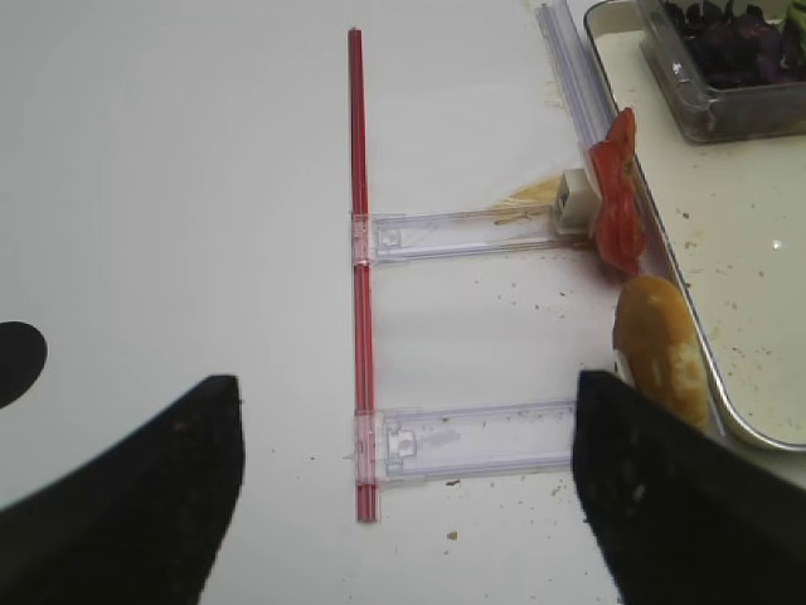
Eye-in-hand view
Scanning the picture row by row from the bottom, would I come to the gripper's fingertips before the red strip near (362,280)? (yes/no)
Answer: Yes
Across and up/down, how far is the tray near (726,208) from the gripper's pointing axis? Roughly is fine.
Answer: Right by 0.21 metres and down by 0.04 metres
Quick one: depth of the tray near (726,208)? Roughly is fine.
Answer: 0.40 metres
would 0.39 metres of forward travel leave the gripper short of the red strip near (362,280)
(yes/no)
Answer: No
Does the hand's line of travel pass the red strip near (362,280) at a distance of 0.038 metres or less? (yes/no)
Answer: No
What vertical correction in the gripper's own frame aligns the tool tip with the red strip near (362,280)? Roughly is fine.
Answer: Down by 0.08 metres
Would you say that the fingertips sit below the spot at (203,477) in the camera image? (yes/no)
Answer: No
